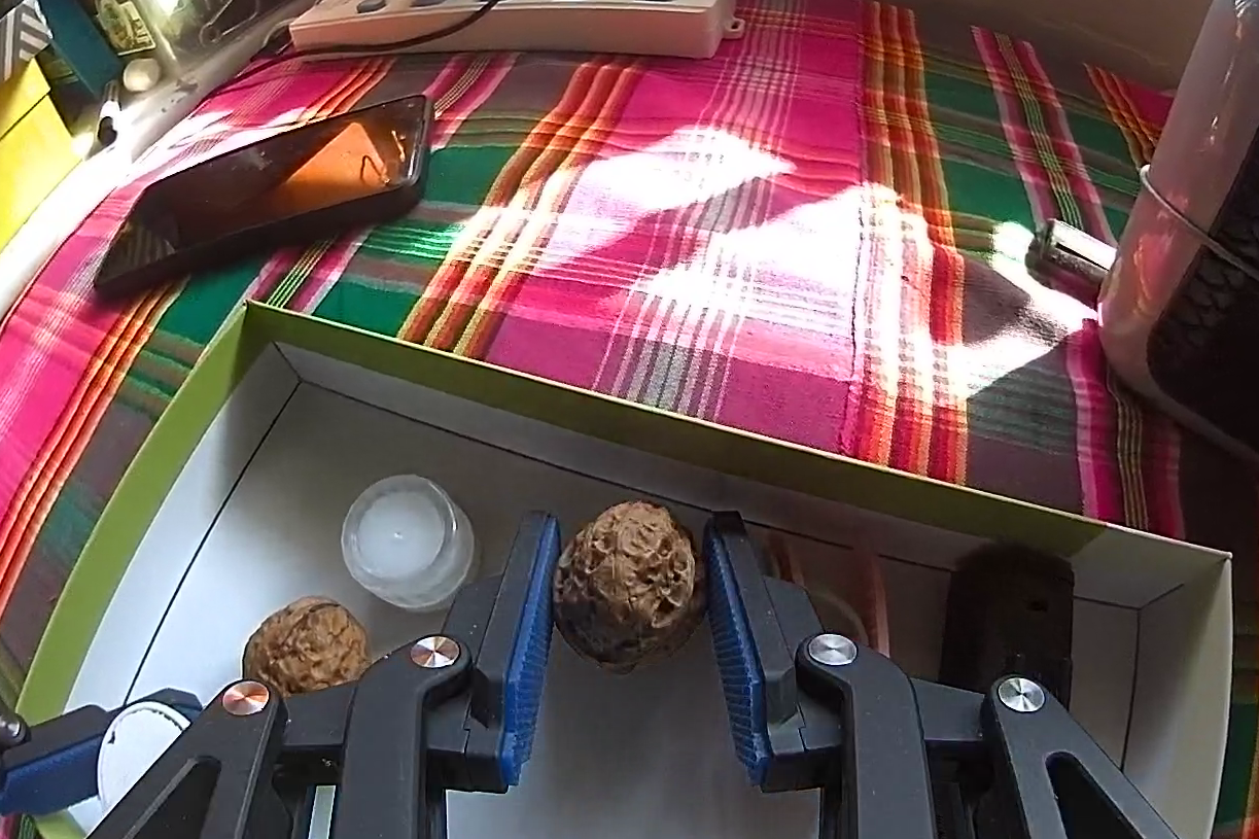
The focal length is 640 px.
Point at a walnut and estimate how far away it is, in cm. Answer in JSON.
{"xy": [631, 574], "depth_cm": 10.1}
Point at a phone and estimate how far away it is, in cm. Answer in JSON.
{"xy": [357, 166], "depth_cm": 21.7}
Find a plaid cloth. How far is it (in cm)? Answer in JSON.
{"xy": [780, 236], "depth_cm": 19.0}
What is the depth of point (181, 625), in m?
0.127
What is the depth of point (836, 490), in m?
0.113
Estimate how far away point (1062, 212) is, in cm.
19.6
